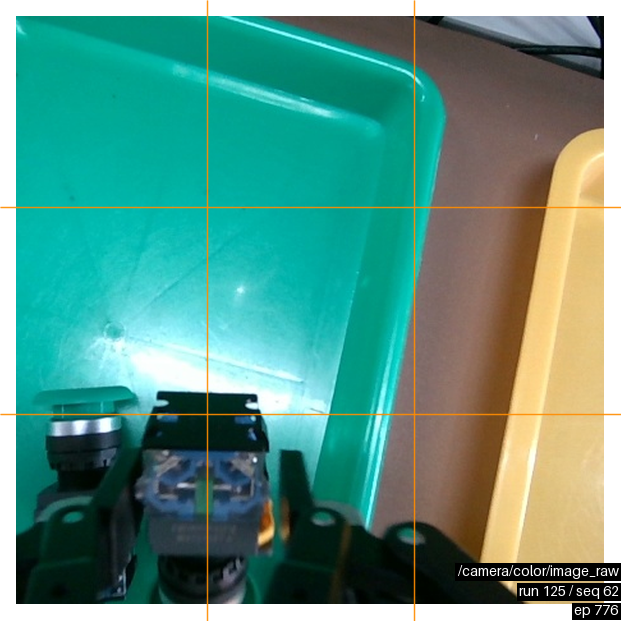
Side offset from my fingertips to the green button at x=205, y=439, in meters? left 0.001 metres
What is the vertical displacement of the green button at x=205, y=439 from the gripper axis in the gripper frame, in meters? up 0.023 metres
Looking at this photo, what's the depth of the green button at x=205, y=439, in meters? 0.139 metres
